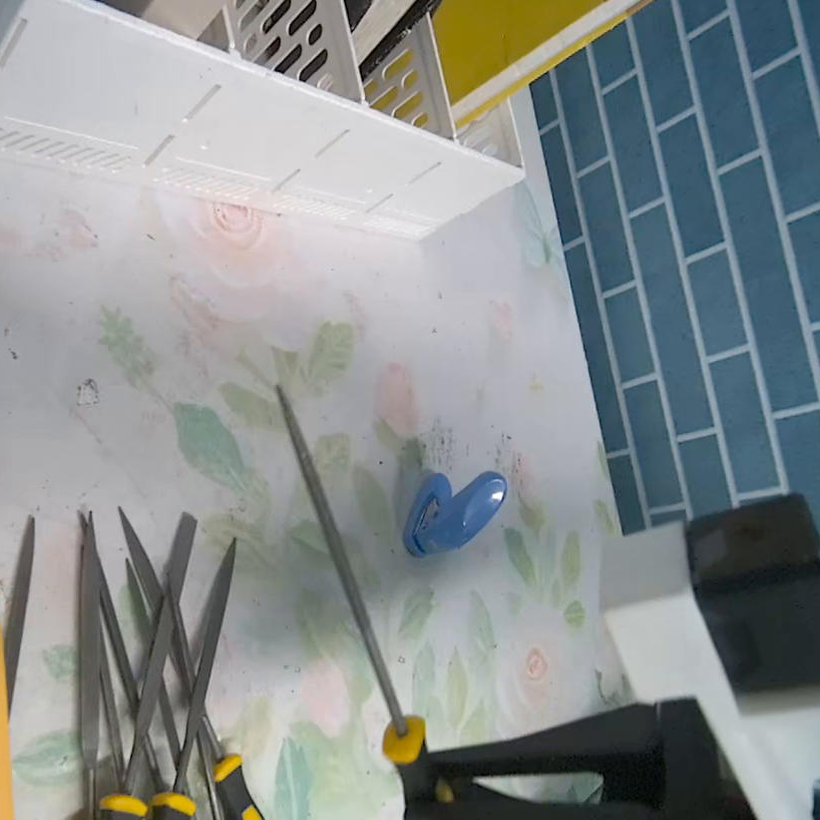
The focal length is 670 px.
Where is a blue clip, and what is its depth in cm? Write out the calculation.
Position in the image: (443, 522)
Edge pixels: (408, 516), (496, 512)
Apparent span = √((496 − 408)² + (516 − 512)²) = 88 px
Real span ≈ 5.5 cm
Depth = focal length × real span ÷ apparent span = 670 × 5.5 ÷ 88 = 41.9 cm
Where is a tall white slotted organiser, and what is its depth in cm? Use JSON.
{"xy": [62, 84], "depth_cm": 25.9}
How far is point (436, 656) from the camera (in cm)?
43.9
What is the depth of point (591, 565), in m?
0.62
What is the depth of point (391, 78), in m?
0.41
